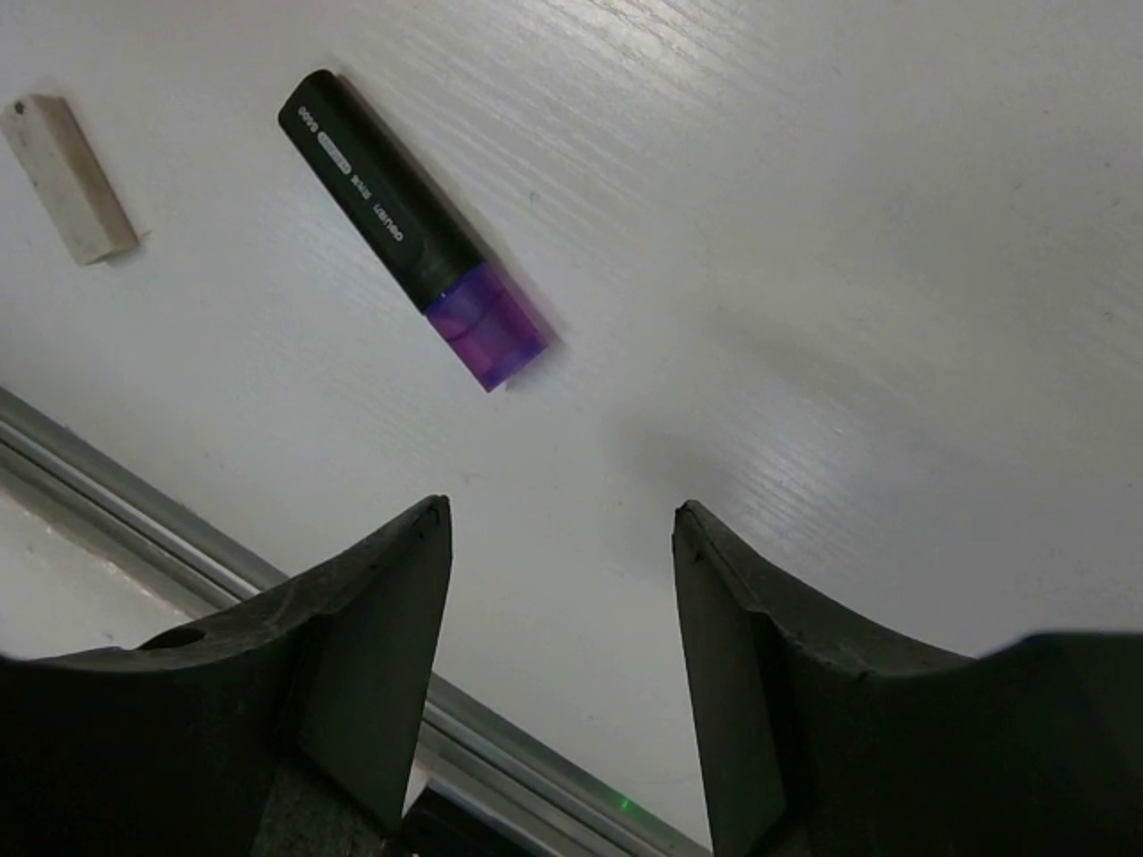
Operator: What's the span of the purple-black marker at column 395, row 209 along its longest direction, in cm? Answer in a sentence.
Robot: In the real world, the longest dimension of the purple-black marker at column 395, row 209 is about 10.4 cm.
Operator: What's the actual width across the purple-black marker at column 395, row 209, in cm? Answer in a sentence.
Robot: The real-world width of the purple-black marker at column 395, row 209 is close to 2.5 cm.
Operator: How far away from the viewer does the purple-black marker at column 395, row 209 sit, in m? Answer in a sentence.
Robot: The camera sees the purple-black marker at column 395, row 209 at a depth of 0.206 m.
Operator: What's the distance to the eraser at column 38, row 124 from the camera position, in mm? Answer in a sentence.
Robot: The depth of the eraser at column 38, row 124 is 233 mm.
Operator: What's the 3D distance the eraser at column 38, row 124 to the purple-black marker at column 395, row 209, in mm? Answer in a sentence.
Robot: The eraser at column 38, row 124 and the purple-black marker at column 395, row 209 are 136 mm apart.
